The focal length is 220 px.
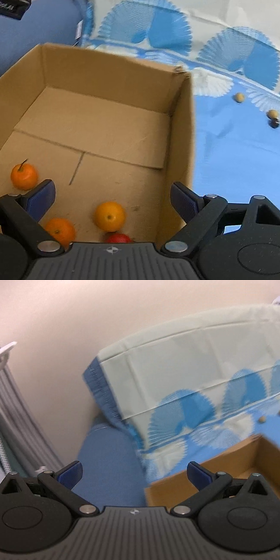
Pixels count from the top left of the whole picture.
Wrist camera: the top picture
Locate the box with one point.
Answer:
(181, 142)

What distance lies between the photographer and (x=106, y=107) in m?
0.403

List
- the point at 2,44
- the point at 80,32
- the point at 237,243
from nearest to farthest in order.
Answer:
1. the point at 237,243
2. the point at 2,44
3. the point at 80,32

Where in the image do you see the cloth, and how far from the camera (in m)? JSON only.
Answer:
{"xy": [244, 159], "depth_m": 0.408}

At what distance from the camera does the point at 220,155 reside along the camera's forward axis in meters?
0.407

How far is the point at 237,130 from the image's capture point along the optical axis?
45.7 centimetres

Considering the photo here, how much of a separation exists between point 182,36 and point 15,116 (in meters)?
0.478

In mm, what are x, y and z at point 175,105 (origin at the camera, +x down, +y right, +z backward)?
(-63, 66, -395)

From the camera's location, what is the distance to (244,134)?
0.452m

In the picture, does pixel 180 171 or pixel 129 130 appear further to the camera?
pixel 129 130

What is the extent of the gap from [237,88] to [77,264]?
2.010 feet

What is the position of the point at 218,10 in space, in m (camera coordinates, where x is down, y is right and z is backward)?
(-0.348, 0.227, -0.487)

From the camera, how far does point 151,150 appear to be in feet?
1.160

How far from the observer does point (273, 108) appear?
0.532 meters

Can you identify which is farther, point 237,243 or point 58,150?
point 58,150

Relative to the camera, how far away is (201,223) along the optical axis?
0.242 ft

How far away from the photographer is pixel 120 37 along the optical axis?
583 mm

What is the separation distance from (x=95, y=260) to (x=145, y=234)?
0.232 m

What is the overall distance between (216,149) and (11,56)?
43.1 centimetres
